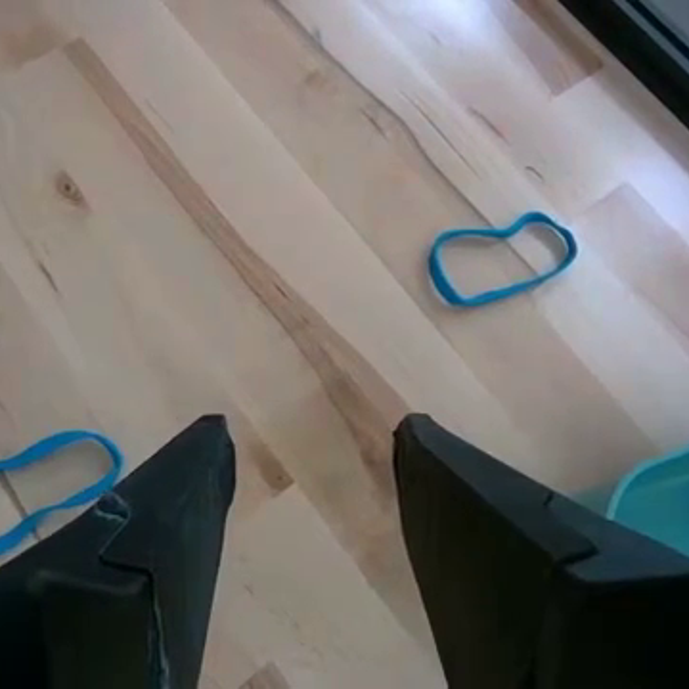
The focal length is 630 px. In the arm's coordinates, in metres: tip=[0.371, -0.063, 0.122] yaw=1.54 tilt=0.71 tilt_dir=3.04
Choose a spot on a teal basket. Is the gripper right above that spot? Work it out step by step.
Teal basket: at (676, 500)
Where the gripper would land: (268, 509)
Error right in the picture ≈ 0.164 m
Error up in the picture ≈ 0.005 m
Picture right, in the arm's axes = (cos(yaw), sin(yaw)) = (cos(1.54), sin(1.54)) = (0.031, 1.000)
Picture up, in the arm's axes = (-sin(yaw), cos(yaw)) = (-1.000, 0.031)
Move = error right × picture right + error up × picture up = 0.164 × (0.031, 1.000) + 0.005 × (-1.000, 0.031) = (0.000, 0.164) m
New position = tip + move = (0.371, -0.063) + (0.000, 0.164) = (0.371, 0.101) m
Length of the move = √(0.000² + 0.164²) = 0.164 m
Lined up (within 0.02 m)? 0.164 ≥ 0.02, so no
